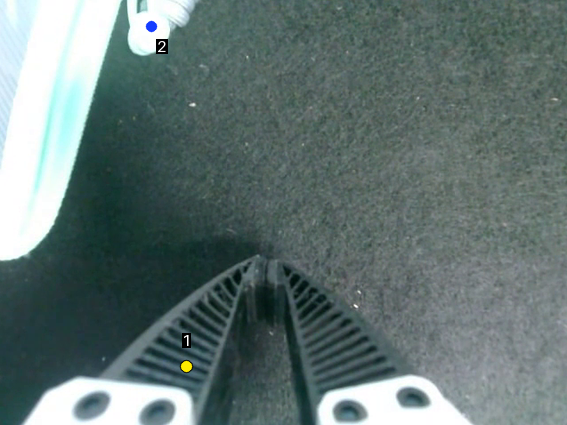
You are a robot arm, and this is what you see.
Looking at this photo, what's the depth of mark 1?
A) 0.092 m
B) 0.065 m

A

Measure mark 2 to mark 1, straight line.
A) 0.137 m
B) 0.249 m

A

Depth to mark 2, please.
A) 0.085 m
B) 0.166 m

B

